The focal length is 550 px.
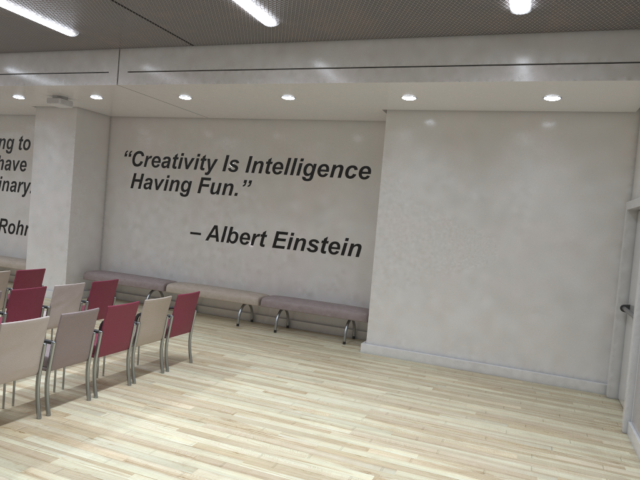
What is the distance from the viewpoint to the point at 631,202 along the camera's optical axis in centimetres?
639

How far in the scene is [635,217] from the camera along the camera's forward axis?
6.64 m

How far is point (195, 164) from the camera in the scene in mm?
10089

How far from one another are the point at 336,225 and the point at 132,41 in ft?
13.3

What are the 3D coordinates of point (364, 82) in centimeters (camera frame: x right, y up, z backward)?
(52, 184, -645)

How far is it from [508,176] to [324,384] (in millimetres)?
3632

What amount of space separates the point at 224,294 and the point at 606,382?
5729 mm

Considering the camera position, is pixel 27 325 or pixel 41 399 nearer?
pixel 27 325

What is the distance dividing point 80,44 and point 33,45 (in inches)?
32.9

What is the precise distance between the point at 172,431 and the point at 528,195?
17.2 ft

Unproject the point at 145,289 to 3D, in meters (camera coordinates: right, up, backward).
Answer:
(-3.31, -0.92, -10.51)

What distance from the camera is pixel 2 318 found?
19.9 ft

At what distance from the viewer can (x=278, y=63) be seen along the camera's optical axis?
22.5 ft

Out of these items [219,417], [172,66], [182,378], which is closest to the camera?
[219,417]

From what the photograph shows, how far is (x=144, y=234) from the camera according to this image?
10.5 metres

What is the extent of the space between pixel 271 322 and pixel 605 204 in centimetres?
542

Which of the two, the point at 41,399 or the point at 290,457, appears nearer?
the point at 290,457

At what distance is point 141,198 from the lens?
34.5ft

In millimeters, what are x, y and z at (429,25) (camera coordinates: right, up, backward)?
(1151, 2258, -5816)

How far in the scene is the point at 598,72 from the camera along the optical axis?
558 cm

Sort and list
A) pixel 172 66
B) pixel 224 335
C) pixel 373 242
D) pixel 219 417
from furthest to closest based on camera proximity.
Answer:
pixel 373 242
pixel 224 335
pixel 172 66
pixel 219 417

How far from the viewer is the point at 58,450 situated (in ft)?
13.6

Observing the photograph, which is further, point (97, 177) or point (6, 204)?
point (6, 204)
